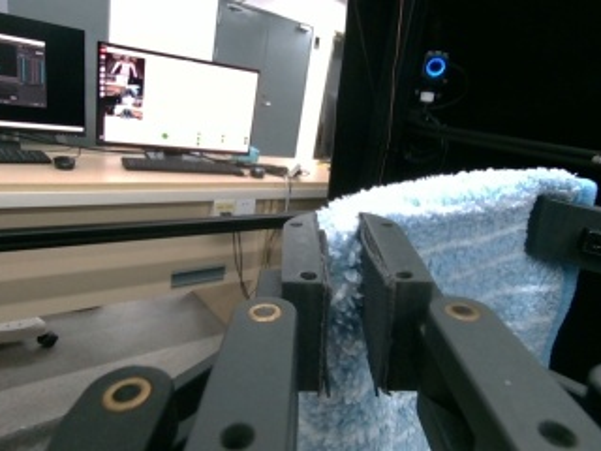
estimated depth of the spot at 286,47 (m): 4.7
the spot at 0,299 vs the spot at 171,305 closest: spot at 0,299
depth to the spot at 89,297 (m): 1.3
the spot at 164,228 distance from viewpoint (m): 1.0
